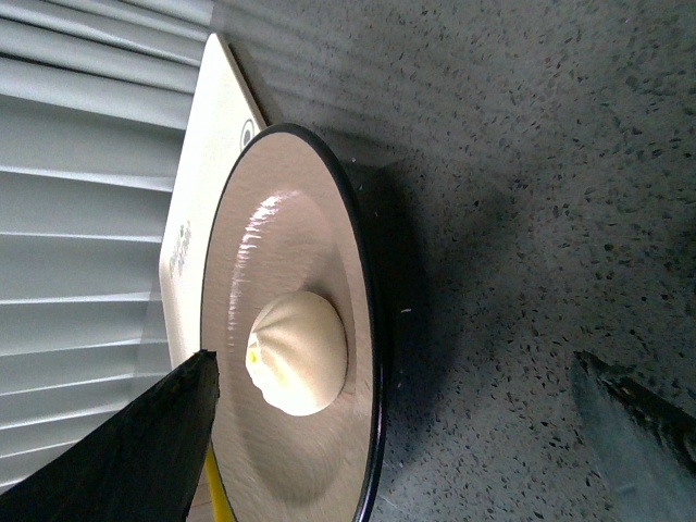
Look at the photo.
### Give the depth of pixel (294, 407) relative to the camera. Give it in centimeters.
About 19.5 cm.

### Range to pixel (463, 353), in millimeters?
Its depth is about 169 mm.

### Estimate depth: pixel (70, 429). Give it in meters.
Around 1.089 m.

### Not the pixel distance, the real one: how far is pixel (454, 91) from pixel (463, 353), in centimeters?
Just about 10.7 cm.

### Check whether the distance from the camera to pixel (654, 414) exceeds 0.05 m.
Yep.

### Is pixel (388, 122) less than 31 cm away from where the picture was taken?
Yep.

